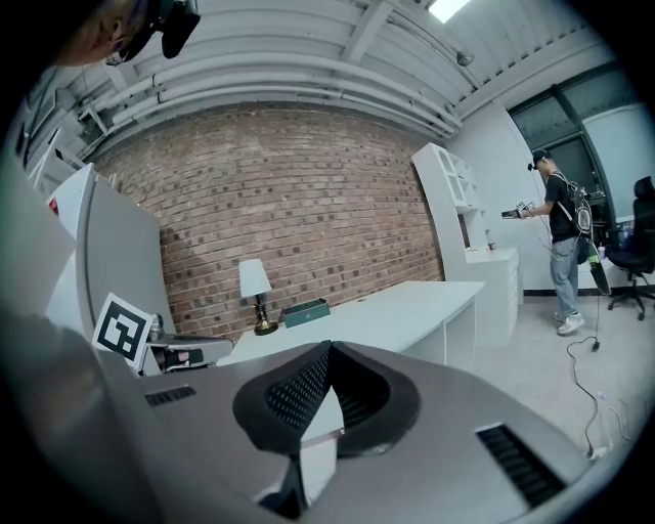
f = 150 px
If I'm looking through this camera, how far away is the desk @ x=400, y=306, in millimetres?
734 mm
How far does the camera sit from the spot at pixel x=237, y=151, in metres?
0.900 m
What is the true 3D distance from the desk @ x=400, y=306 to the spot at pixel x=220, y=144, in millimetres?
1612 mm
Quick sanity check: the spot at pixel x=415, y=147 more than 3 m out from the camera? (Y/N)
N
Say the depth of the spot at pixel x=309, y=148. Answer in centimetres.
108.6 cm
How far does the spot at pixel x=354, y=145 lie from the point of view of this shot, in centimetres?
123.9 cm
